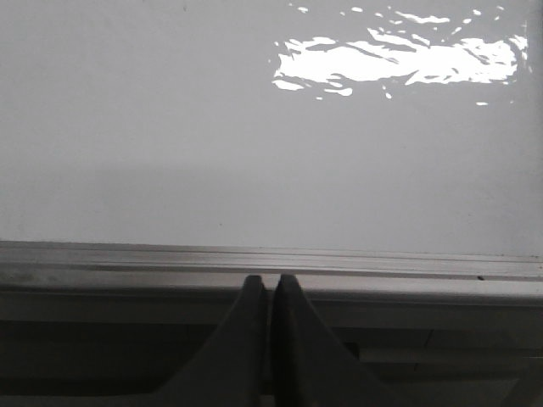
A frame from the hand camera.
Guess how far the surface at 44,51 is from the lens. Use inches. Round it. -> Around 8in.
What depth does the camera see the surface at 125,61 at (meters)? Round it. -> Approximately 0.20m.
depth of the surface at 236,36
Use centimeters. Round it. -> Estimated at 20cm.
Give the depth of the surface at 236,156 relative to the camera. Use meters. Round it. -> 0.19m.
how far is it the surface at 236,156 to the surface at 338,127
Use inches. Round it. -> About 2in apart.
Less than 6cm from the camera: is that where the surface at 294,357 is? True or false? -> False
